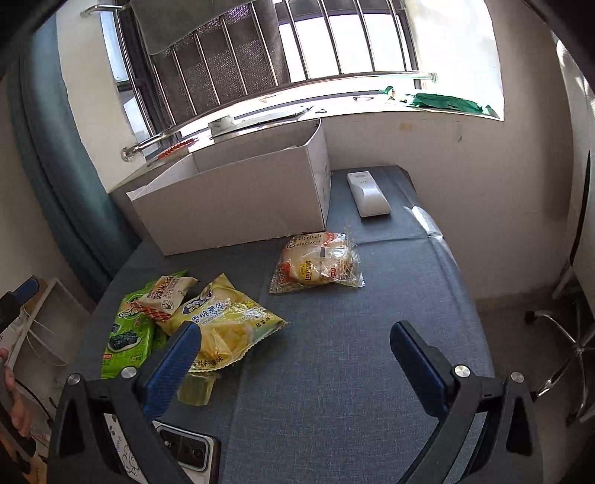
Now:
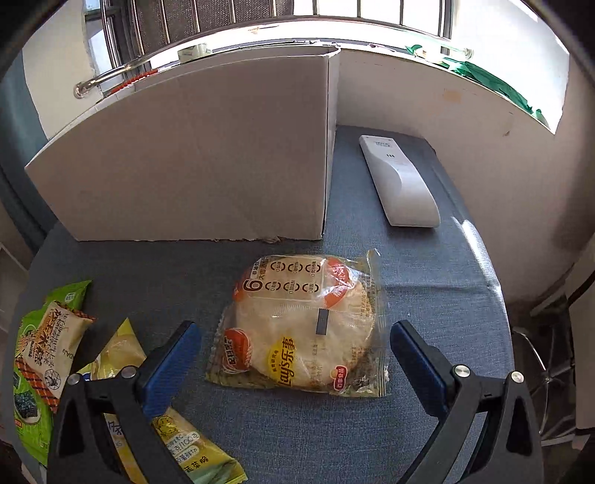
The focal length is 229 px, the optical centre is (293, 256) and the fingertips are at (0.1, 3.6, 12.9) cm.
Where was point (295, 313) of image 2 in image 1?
[310, 251]
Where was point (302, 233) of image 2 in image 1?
[313, 227]
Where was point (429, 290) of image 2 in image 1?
[384, 241]
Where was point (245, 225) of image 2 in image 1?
[284, 226]
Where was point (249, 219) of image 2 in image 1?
[285, 223]
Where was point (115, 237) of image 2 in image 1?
[202, 246]
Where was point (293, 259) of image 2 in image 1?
[309, 235]
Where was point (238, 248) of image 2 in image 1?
[281, 240]
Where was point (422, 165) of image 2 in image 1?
[386, 182]
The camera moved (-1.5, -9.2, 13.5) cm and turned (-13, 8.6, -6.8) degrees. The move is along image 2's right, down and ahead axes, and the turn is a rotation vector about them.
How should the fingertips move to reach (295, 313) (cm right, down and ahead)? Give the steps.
In image 1: (310, 251)
Lens distortion: small
Corrected for the turn = (310, 251) rotated by (13, -8.6, 6.8) degrees = (279, 198)
Disparity in y = 198 − 313 = -115 px
Pixels from centre = 198 − 256 = -58 px
Depth = (focal length × move down − pixels from centre × move ahead) / disparity = (229 × (-9.2) − (-58) × 13.5) / (-115) = (-2106.8 − (-783)) / (-115) = -1323.8 / (-115) = 11.5 cm
Right of the camera = (x − centre x) × depth / focal length = (295 − 293) × 11.5 / 229 = 0.1 cm
Down from the camera = (y − centre y) × depth / focal length = (313 − 256) × 11.5 / 229 = 2.9 cm
Offset = (right, down, depth) − fingertips = (0.1, 2.9, 11.5) − (0.1, 3.6, 12.9) = (0.0, -0.7, -1.4) cm
Between the fingers? maybe
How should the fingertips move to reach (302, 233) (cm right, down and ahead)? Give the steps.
In image 1: (313, 227)
Lens distortion: small
Corrected for the turn = (313, 227) rotated by (13, -8.6, 6.8) degrees = (285, 173)
Disparity in y = 173 − 233 = -60 px
Pixels from centre = 173 − 256 = -83 px
Depth = (focal length × move down − pixels from centre × move ahead) / disparity = (229 × (-9.2) − (-83) × 13.5) / (-60) = (-2106.8 − (-1120.5)) / (-60) = -986.3 / (-60) = 16.4 cm
Right of the camera = (x − centre x) × depth / focal length = (302 − 293) × 16.4 / 229 = 0.6 cm
Down from the camera = (y − centre y) × depth / focal length = (233 − 256) × 16.4 / 229 = -1.6 cm
Offset = (right, down, depth) − fingertips = (0.6, -1.6, 16.4) − (0.1, 3.6, 12.9) = (0.5, -5.2, 3.5) cm
Between the fingers? no
